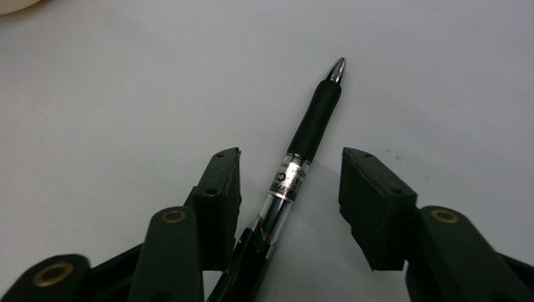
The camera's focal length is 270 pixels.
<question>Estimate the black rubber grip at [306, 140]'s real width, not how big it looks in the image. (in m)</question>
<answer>0.01 m</answer>
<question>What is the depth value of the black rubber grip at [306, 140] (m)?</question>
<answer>0.12 m</answer>
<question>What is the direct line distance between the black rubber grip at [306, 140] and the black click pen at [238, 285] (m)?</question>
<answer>0.06 m</answer>
